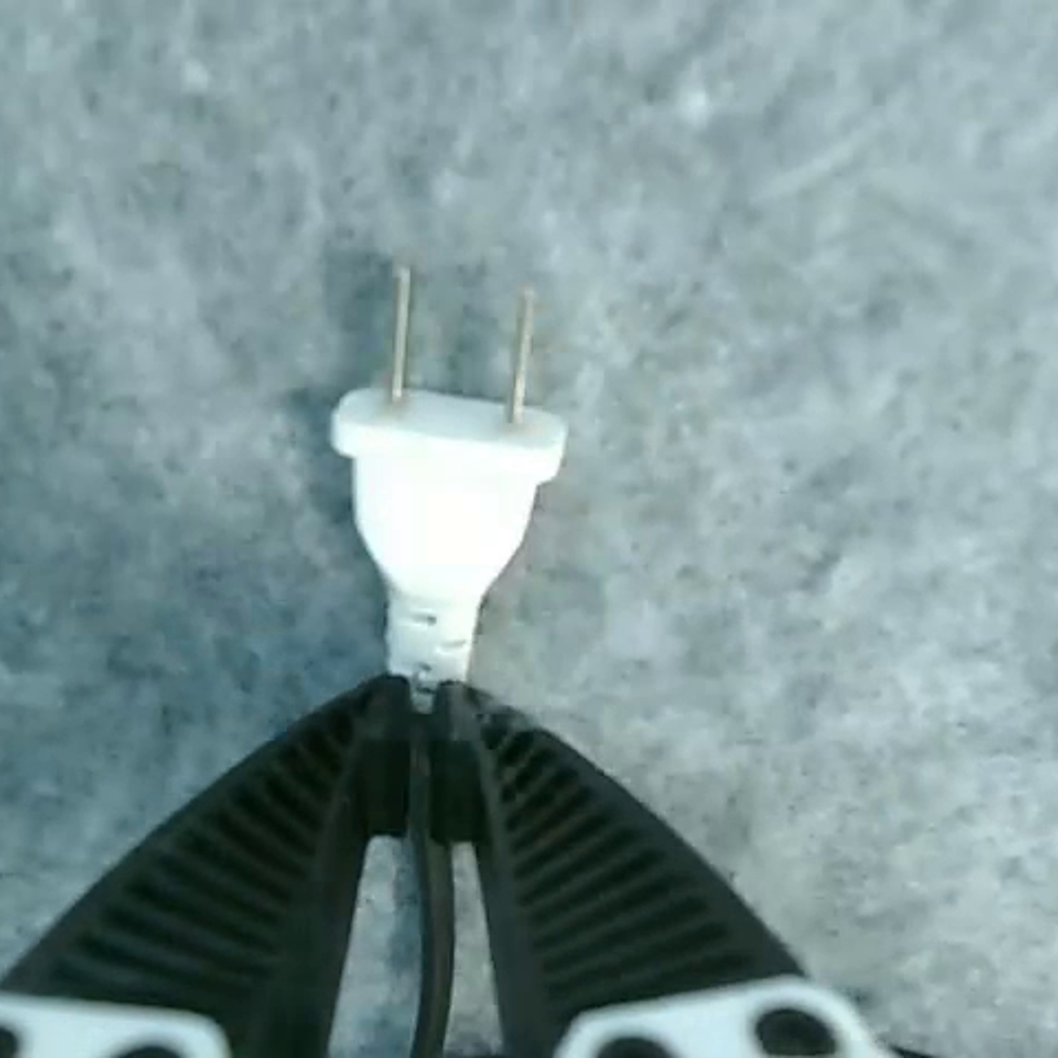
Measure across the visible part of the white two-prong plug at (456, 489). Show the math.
True size ≈ 2.3 cm
Endpoints: (332, 435), (528, 521)
Size in the image = √((528 - 332)² + (521 - 435)²) = 214 px
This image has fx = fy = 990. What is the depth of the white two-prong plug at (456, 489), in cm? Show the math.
Depth = focal length × true size / size in the image = 990 × 2.3 / 214 = 10.6 cm
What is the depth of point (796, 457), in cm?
11.1
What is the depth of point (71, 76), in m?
0.102
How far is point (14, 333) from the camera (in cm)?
11.3
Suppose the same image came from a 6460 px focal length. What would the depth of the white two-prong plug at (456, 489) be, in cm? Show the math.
Depth = focal length × true size / size in the image = 6460 × 2.3 / 214 = 69.4 cm
